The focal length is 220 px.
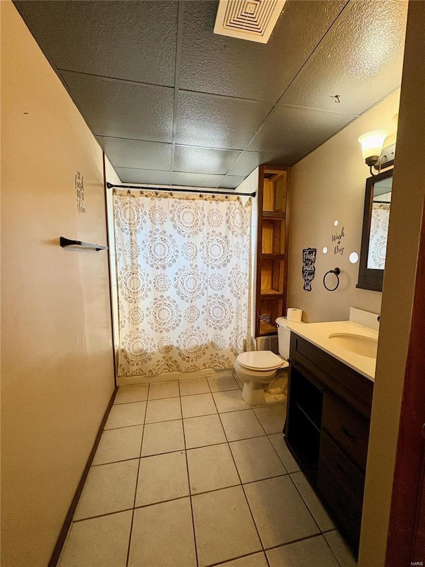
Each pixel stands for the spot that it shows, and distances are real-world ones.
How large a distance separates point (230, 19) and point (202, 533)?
2343mm

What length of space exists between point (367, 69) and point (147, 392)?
291 centimetres

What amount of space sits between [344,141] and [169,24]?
1.38 metres

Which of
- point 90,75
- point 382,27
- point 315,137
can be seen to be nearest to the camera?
point 382,27

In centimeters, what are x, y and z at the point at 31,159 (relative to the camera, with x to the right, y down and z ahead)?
(-74, -50, 91)

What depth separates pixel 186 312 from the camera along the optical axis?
2414 mm

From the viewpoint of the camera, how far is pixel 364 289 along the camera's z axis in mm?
1528

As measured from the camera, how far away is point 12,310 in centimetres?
78

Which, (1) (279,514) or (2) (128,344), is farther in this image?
(2) (128,344)

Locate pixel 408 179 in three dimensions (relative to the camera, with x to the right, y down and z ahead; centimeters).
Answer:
(51, -27, 58)

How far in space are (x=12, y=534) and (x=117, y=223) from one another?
6.67 ft

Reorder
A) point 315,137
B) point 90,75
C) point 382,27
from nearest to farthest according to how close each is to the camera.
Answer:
point 382,27, point 90,75, point 315,137

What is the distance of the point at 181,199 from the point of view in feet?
7.43

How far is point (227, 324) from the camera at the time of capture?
2.52 metres

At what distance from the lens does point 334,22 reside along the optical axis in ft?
3.08

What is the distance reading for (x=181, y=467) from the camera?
1486 mm

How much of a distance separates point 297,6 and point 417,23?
564 mm

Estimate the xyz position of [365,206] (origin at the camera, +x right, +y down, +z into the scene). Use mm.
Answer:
(1027, -517, 1499)

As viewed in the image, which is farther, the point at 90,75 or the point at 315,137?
the point at 315,137

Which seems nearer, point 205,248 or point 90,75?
point 90,75

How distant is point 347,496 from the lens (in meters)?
1.08

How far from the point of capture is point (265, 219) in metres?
2.54

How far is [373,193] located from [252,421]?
1.95 meters
